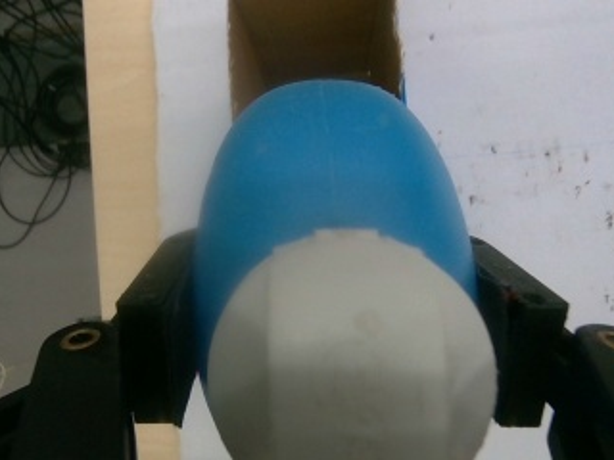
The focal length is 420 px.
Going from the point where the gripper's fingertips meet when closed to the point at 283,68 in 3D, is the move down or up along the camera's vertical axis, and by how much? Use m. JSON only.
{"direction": "up", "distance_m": 0.153}

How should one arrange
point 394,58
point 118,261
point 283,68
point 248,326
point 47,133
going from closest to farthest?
point 248,326 < point 394,58 < point 283,68 < point 118,261 < point 47,133

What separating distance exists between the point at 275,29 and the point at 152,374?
11.38 inches

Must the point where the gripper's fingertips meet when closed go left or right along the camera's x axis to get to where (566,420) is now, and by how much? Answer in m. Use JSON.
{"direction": "right", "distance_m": 0.041}

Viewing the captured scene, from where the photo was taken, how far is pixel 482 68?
1.295ft

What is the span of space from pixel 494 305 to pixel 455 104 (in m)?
0.357

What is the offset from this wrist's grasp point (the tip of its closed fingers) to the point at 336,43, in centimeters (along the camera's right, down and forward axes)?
(2.1, -15.5, 21.6)

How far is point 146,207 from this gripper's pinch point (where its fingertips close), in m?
0.375

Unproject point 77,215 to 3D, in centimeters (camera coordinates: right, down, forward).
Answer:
(-66.9, -4.2, 117.1)

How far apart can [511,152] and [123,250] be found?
0.404 m

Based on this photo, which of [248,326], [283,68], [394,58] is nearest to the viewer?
[248,326]

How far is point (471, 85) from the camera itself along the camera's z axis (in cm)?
39.6

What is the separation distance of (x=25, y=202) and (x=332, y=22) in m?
1.242

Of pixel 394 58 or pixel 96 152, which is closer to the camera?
pixel 394 58

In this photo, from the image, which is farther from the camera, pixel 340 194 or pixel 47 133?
pixel 47 133

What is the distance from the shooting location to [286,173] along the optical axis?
74 mm

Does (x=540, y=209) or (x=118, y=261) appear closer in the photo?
(x=540, y=209)

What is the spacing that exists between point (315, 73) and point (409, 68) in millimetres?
90

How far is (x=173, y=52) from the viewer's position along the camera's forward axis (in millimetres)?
428

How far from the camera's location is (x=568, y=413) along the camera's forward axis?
0.070 metres

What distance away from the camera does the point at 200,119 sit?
0.424 meters

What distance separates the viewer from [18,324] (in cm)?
120.0

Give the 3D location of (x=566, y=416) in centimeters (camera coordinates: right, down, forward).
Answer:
(4.3, 3.1, 7.1)

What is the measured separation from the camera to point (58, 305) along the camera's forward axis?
1184mm

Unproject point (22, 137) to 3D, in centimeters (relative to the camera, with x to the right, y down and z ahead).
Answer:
(-83.6, -27.3, 116.3)

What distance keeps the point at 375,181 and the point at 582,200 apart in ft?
1.283

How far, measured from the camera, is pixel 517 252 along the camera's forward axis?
392mm
